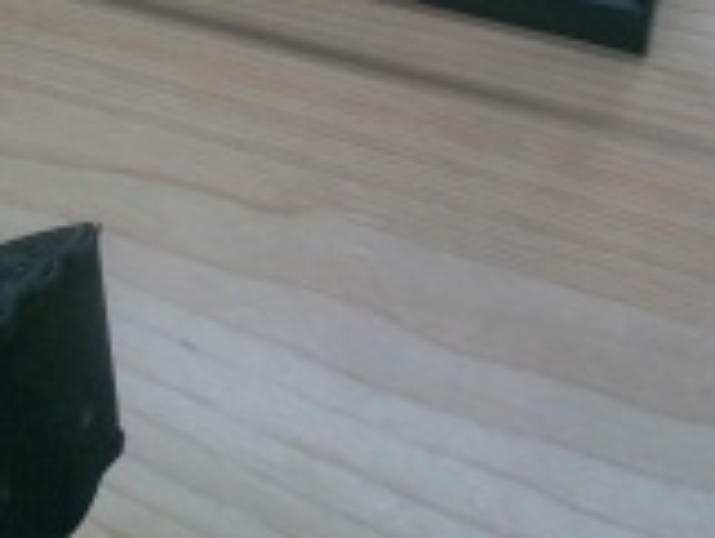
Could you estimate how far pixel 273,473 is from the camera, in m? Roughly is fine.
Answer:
Around 0.17 m.
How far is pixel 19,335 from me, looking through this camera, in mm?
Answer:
About 79 mm.
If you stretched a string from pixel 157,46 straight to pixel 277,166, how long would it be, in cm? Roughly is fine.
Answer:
My estimate is 5 cm.
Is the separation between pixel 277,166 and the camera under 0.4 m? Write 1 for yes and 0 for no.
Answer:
1
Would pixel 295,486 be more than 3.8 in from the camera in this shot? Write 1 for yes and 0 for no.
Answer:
1
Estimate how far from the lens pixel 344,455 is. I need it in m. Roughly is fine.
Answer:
Depth: 0.17 m.
